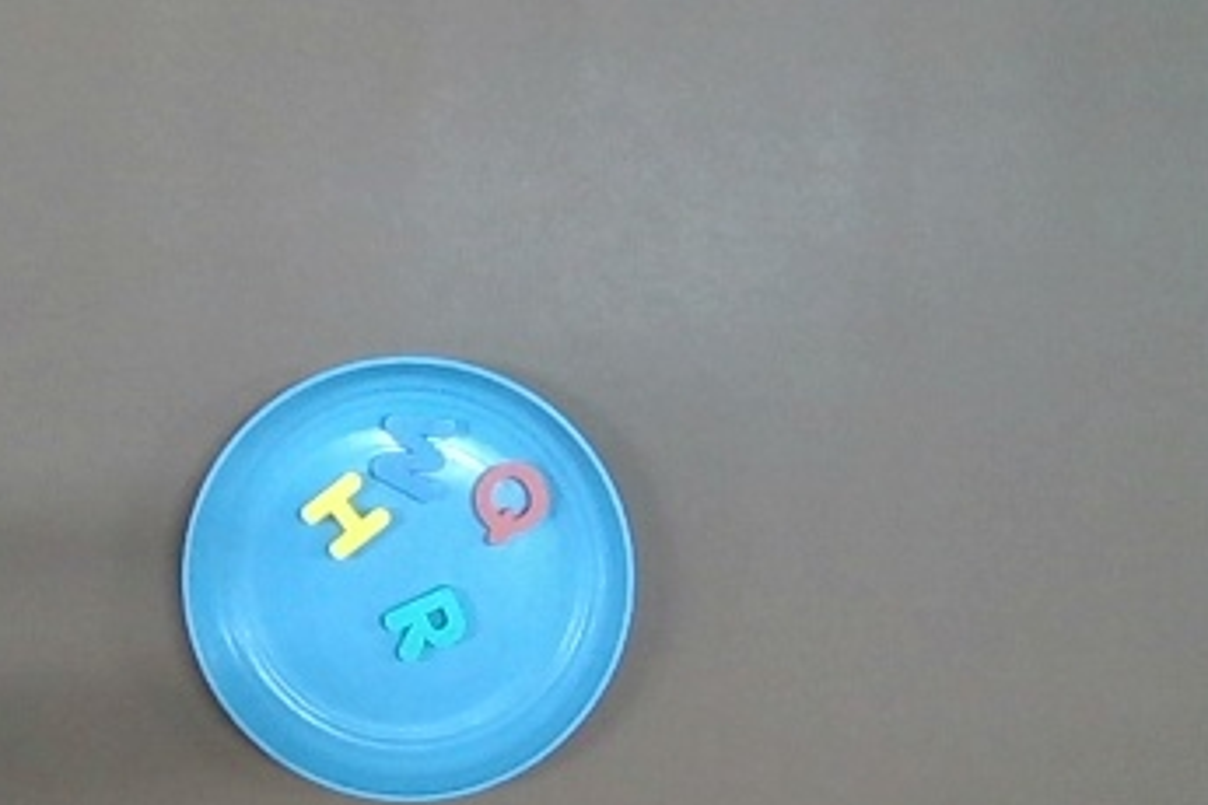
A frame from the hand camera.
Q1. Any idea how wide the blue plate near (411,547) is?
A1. 19.7 centimeters

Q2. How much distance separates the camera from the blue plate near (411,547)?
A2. 61.3 centimeters

